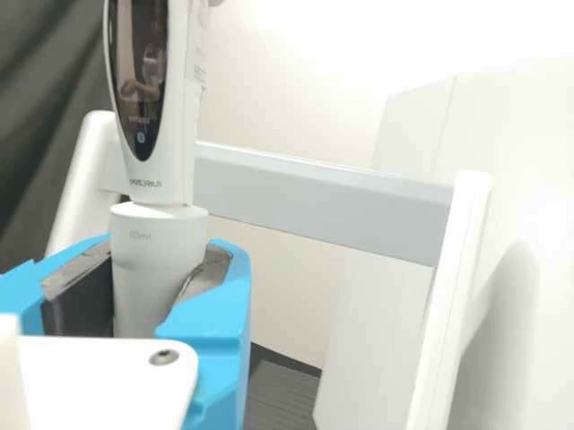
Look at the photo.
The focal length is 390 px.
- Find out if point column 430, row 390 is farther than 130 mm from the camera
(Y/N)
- Y
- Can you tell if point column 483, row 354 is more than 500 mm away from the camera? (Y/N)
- N
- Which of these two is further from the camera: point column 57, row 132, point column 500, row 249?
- Point column 57, row 132
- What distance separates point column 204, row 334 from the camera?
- 77 mm
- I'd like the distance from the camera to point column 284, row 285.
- 1139 mm
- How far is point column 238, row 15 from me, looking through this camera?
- 1156 mm
